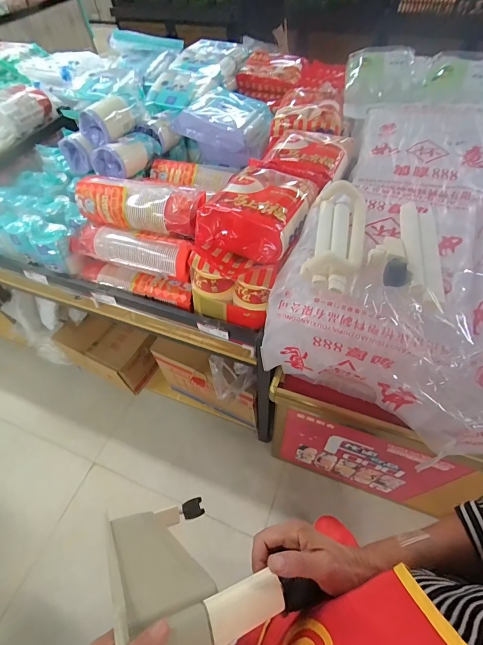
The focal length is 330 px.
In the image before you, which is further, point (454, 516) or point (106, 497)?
point (106, 497)

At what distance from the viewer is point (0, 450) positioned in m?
1.554

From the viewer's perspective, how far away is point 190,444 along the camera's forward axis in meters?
1.478

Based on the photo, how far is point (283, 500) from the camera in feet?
4.511

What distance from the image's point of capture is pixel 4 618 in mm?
1255

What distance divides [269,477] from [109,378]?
0.826 meters

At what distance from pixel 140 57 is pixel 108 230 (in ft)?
3.671

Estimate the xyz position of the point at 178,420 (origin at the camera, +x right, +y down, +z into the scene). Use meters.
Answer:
(-0.290, 0.451, 1.510)

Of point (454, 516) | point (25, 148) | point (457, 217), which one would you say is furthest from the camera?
point (25, 148)

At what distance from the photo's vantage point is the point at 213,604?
0.943 ft

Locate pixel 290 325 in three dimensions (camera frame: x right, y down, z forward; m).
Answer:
(0.099, 0.005, 0.656)

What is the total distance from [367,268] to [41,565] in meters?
1.700

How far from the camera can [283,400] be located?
0.912 metres

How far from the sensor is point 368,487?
1.331 meters

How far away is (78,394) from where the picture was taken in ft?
5.585

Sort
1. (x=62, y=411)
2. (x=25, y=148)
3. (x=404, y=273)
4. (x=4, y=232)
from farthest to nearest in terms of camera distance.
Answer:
1. (x=62, y=411)
2. (x=25, y=148)
3. (x=4, y=232)
4. (x=404, y=273)

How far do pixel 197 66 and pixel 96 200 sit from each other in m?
0.944

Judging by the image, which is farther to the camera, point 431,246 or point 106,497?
point 106,497

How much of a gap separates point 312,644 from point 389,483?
1040 millimetres

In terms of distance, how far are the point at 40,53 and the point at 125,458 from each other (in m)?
2.325

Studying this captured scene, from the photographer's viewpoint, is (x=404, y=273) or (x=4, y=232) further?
(x=4, y=232)

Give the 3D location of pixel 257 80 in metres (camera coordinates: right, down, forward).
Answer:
(0.075, -1.153, 1.559)

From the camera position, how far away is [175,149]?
4.355 ft
